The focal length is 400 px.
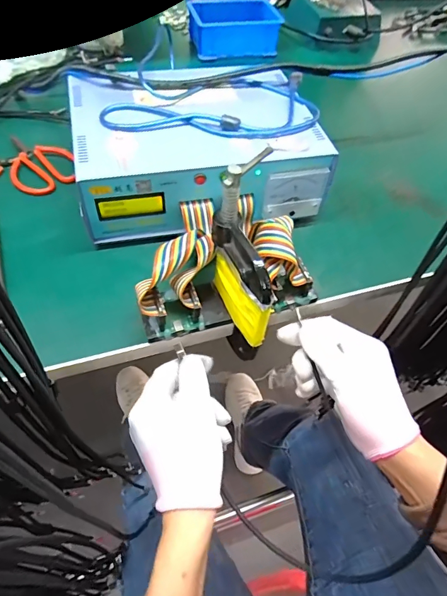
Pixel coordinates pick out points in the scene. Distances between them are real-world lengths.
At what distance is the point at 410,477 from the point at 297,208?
281 mm

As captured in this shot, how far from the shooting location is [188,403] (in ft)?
1.04

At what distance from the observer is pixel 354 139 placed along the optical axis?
2.144 ft

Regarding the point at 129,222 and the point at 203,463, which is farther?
the point at 129,222

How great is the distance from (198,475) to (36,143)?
0.46 metres

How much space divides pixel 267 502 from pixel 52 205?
760 mm

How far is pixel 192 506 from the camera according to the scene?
28.1 cm

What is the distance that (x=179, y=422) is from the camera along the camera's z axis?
0.997ft

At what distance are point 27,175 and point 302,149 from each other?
329 millimetres

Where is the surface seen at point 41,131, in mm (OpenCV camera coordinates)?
(-239, -218, 528)

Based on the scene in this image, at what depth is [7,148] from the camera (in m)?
0.51

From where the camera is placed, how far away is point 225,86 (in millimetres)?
464

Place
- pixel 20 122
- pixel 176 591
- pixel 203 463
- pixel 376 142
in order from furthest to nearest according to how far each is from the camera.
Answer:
pixel 376 142
pixel 20 122
pixel 203 463
pixel 176 591

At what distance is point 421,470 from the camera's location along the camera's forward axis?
31.3cm

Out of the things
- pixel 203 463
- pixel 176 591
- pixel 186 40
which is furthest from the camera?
pixel 186 40

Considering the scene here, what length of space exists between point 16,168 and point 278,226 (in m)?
0.34

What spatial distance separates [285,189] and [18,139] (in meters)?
0.35

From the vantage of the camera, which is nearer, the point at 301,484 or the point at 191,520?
the point at 191,520

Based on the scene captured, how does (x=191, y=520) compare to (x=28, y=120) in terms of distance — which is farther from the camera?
(x=28, y=120)

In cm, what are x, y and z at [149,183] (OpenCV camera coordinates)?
(-7.0, -10.8, 37.7)

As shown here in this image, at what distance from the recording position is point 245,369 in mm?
1204

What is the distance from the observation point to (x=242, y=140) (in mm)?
405

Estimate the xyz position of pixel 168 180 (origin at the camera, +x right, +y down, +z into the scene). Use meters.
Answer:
(-0.053, -0.111, 0.380)
